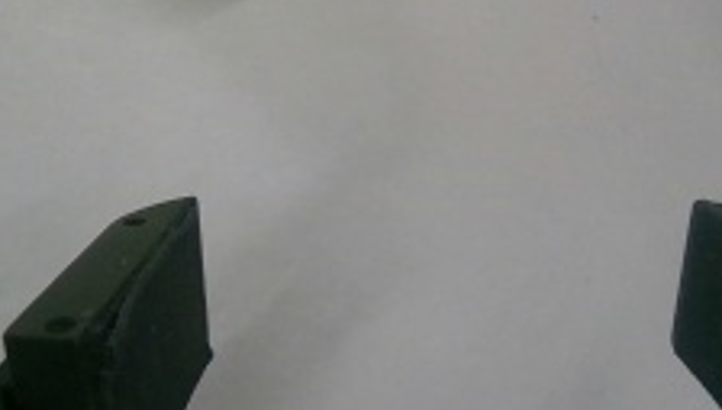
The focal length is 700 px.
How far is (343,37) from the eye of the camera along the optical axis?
193mm

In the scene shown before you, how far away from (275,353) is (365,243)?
0.04 meters

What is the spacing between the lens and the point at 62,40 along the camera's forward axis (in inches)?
6.44

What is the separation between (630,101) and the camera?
0.22 metres

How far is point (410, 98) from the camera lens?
192 millimetres

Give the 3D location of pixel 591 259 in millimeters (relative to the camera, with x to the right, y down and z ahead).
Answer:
(62, 15, 188)

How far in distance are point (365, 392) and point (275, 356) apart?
0.02 m

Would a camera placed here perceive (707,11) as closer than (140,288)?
No

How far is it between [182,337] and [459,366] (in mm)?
87

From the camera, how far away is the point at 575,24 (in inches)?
9.08

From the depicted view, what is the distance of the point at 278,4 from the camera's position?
191 mm

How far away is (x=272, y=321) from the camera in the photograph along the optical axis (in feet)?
0.49

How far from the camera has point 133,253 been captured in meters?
0.08

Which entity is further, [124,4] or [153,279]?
[124,4]

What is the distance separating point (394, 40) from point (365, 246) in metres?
0.07

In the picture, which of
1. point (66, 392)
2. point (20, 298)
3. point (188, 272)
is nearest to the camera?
point (66, 392)

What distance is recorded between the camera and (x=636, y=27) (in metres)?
0.24

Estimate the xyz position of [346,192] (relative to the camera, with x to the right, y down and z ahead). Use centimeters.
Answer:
(-0.3, -0.3, 17.1)

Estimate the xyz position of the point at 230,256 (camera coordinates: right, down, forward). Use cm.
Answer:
(-2.9, 1.1, 15.4)

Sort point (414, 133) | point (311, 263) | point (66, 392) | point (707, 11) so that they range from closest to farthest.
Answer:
point (66, 392), point (311, 263), point (414, 133), point (707, 11)

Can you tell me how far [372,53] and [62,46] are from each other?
3.08 inches

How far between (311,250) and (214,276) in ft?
0.08

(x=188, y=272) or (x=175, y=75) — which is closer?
(x=188, y=272)
